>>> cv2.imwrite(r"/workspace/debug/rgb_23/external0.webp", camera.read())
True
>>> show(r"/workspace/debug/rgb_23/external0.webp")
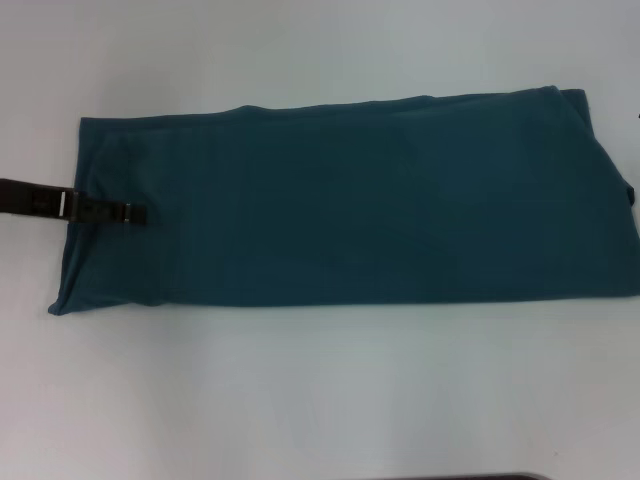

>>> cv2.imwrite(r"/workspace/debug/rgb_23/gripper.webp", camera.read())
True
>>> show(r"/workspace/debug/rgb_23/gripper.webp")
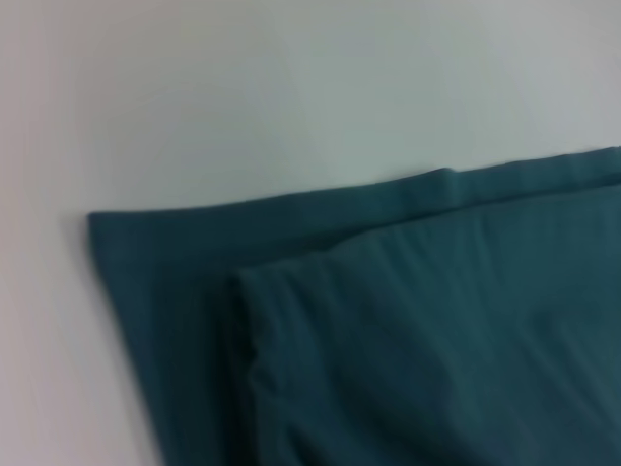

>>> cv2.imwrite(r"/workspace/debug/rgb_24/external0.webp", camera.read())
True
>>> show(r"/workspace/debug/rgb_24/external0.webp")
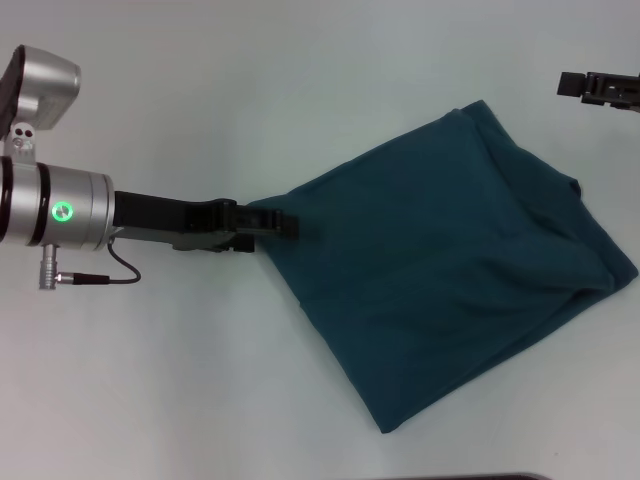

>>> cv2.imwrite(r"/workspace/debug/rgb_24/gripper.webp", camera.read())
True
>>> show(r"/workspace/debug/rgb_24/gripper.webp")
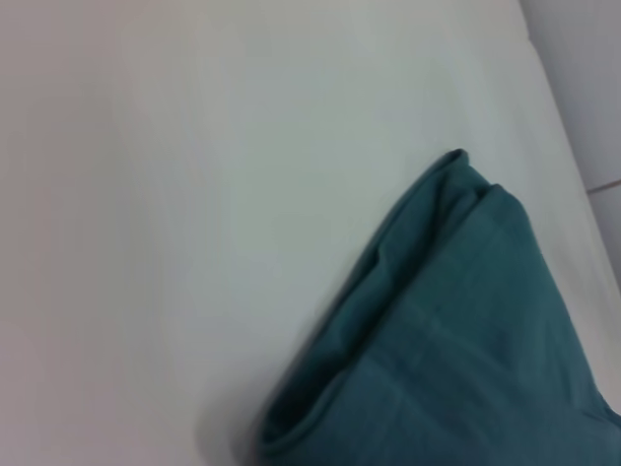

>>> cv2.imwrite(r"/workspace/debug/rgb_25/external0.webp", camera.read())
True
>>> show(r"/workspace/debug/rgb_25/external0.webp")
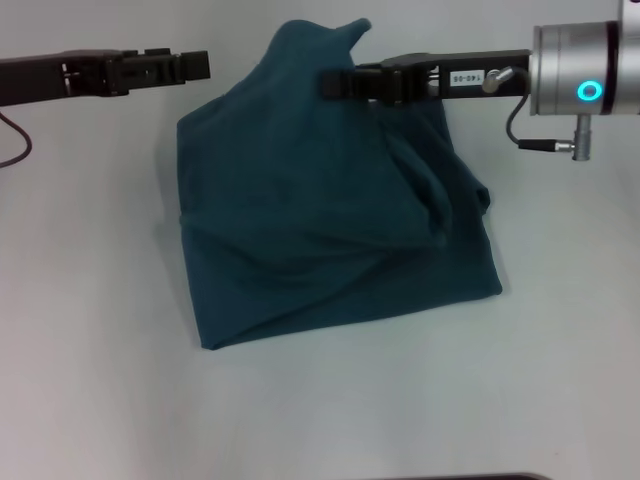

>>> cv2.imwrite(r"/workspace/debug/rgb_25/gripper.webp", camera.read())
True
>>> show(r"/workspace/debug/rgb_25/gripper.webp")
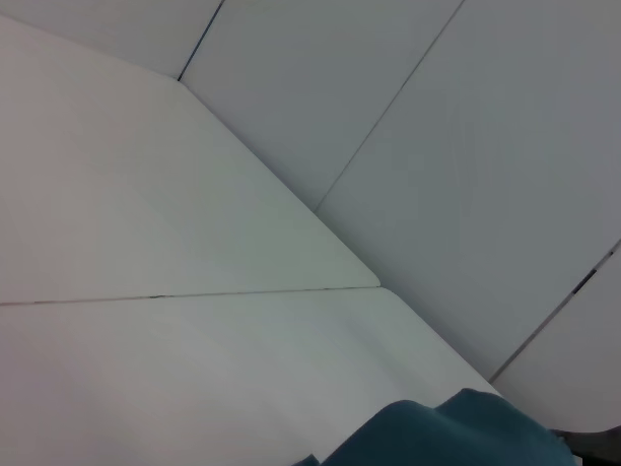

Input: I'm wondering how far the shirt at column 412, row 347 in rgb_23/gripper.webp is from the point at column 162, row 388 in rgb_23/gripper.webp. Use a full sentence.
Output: The point at column 162, row 388 in rgb_23/gripper.webp and the shirt at column 412, row 347 in rgb_23/gripper.webp sit about 8.7 centimeters from each other.
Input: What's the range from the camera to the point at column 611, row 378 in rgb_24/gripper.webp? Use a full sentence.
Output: The point at column 611, row 378 in rgb_24/gripper.webp appears at a camera distance of 57.2 centimeters.
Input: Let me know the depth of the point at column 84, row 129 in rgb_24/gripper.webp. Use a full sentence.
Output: The camera depth at the point at column 84, row 129 in rgb_24/gripper.webp is 17.7 centimeters.
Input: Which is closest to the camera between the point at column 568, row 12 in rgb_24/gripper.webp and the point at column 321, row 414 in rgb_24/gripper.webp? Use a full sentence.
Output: Of the point at column 568, row 12 in rgb_24/gripper.webp and the point at column 321, row 414 in rgb_24/gripper.webp, the shallower in depth is the point at column 321, row 414 in rgb_24/gripper.webp.
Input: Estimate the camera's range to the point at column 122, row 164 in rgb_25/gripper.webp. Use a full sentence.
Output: The camera sees the point at column 122, row 164 in rgb_25/gripper.webp at a depth of 72.5 centimeters.
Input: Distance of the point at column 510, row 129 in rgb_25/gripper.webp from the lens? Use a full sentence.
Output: The distance from the camera to the point at column 510, row 129 in rgb_25/gripper.webp is 88.3 centimeters.
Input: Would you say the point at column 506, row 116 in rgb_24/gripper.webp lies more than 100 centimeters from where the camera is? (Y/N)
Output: N.
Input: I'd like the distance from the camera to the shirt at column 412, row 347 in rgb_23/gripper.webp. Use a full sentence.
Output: The z-distance from the camera to the shirt at column 412, row 347 in rgb_23/gripper.webp is 21.9 centimeters.
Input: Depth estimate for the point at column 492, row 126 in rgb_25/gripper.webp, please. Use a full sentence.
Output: The depth of the point at column 492, row 126 in rgb_25/gripper.webp is 89.7 centimeters.
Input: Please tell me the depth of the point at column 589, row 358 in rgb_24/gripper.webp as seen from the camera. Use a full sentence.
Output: The range from the camera to the point at column 589, row 358 in rgb_24/gripper.webp is 53.1 centimeters.
